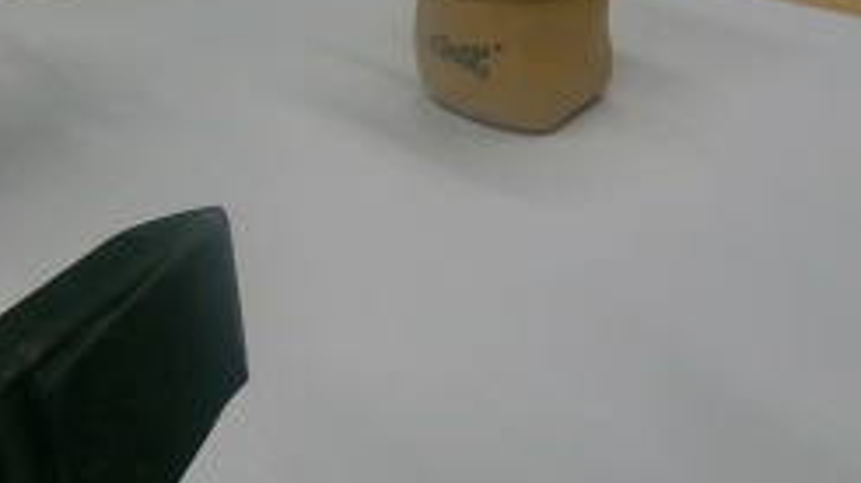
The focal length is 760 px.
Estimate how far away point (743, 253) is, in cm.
24.9
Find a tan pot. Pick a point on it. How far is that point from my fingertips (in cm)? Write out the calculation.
Where the fingertips would meet: at (601, 247), depth ≈ 11.2 cm
Tan pot: at (512, 54), depth ≈ 29.3 cm
Forward = object depth − fingertip depth = 29.3 − 11.2 = 18.1 cm
Right of the fingertips ≈ -2.0 cm
Down from the fingertips ≈ -6.3 cm
Distance = √(forward² + right² + down²) = √(18.1² + (-2.0)² + (-6.3)²) = 19.3 cm
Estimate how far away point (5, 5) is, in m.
0.453
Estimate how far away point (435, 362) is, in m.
0.214
